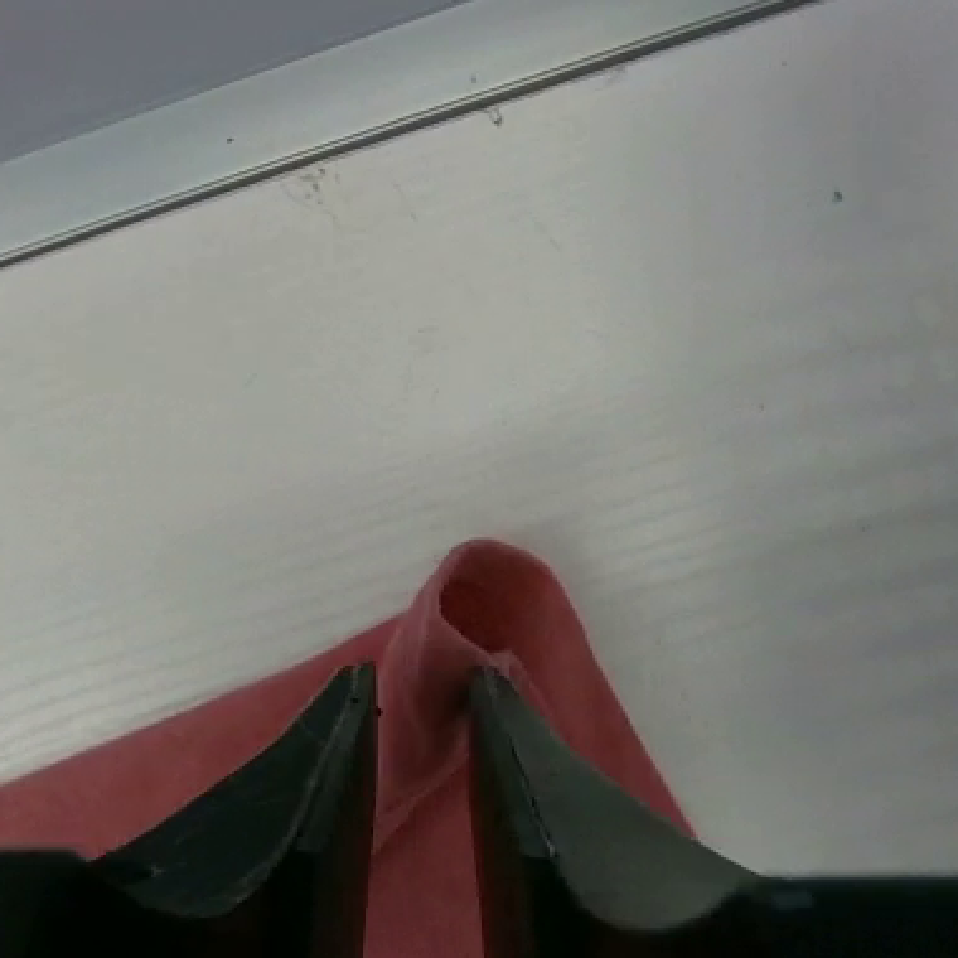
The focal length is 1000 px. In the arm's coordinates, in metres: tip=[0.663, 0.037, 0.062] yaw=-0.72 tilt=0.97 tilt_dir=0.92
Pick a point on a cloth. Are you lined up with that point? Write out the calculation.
Cloth: at (495, 606)
Spot straight below the gripper: (432, 685)
Offset right in the picture ≈ 0.009 m
Offset up in the picture ≈ 0.014 m
Picture right, in the arm's axes = (cos(yaw), sin(yaw)) = (cos(-0.72), sin(-0.72)) = (0.752, -0.659)
Picture up, in the arm's axes = (-sin(yaw), cos(yaw)) = (0.659, 0.752)
Move = offset right × picture right + offset up × picture up = 0.009 × (0.752, -0.659) + 0.014 × (0.659, 0.752) = (0.016, 0.005) m
Goal = tip + move = (0.663, 0.037) + (0.016, 0.005) = (0.679, 0.042) m
Distance to move = √(0.016² + 0.005²) = 0.017 m
Lined up (within 0.02 m)? 0.017 < 0.02, so yes
